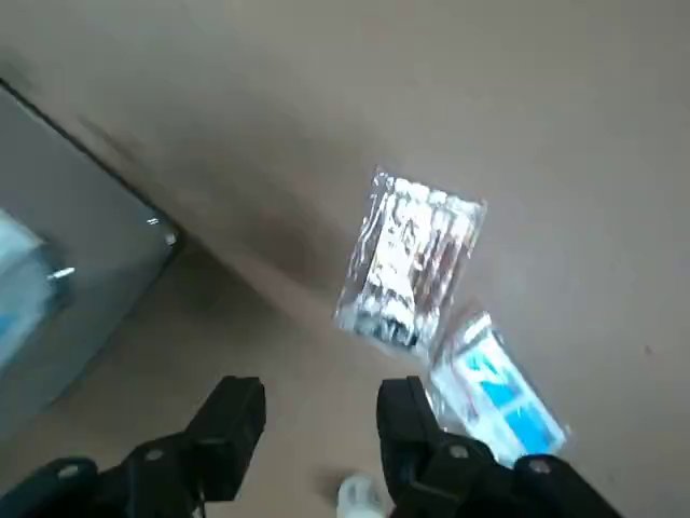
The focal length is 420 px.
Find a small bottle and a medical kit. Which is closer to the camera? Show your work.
Small bottle: pixel (359, 492), depth ≈ 29.5 cm
Medical kit: pixel (15, 294), depth ≈ 15.5 cm
Compare the depths: 15.5 < 29.5
Closer to the camera: medical kit
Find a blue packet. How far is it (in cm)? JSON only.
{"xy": [496, 394], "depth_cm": 28.7}
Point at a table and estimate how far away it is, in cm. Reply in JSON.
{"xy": [560, 130], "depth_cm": 25.5}
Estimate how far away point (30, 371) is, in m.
0.193
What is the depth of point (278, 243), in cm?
26.9
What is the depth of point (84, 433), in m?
0.295
